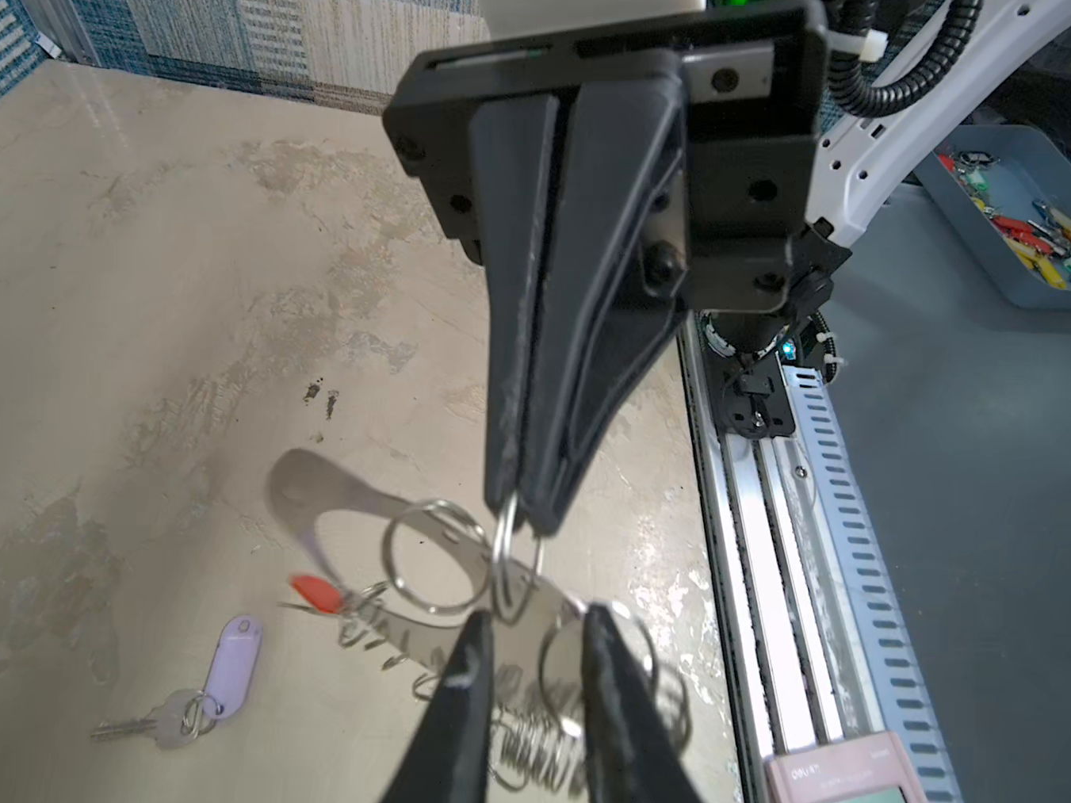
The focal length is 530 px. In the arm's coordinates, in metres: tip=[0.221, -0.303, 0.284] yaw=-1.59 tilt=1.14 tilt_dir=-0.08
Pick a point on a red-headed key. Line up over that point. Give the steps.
Red-headed key: at (315, 591)
Going straight down, the gripper lands at: (482, 728)
Error right in the picture: about -0.108 m
Error up in the picture: about 0.065 m
Picture right, in the arm's axes = (cos(yaw), sin(yaw)) = (cos(-1.59), sin(-1.59)) = (-0.019, -1.000)
Picture up, in the arm's axes = (-sin(yaw), cos(yaw)) = (1.000, -0.019)
Move = error right * picture right + error up * picture up = -0.108 * (-0.019, -1.000) + 0.065 * (1.000, -0.019) = (0.067, 0.107) m
New position = tip + move = (0.221, -0.303) + (0.067, 0.107) = (0.288, -0.196) m
Distance to move = sqrt(0.067^2 + 0.107^2) = 0.126 m
Lined up already (within 0.02 m)? 0.126 >= 0.02, so no
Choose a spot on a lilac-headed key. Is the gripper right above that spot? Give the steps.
Lilac-headed key: at (231, 663)
Going straight down, the gripper lands at: (482, 728)
Error right in the picture: about -0.145 m
Error up in the picture: about 0.028 m
Picture right, in the arm's axes = (cos(yaw), sin(yaw)) = (cos(-1.59), sin(-1.59)) = (-0.019, -1.000)
Picture up, in the arm's axes = (-sin(yaw), cos(yaw)) = (1.000, -0.019)
Move = error right * picture right + error up * picture up = -0.145 * (-0.019, -1.000) + 0.028 * (1.000, -0.019) = (0.031, 0.144) m
New position = tip + move = (0.221, -0.303) + (0.031, 0.144) = (0.252, -0.159) m
Distance to move = sqrt(0.031^2 + 0.144^2) = 0.147 m
Lined up (within 0.02 m)? 0.147 >= 0.02, so no
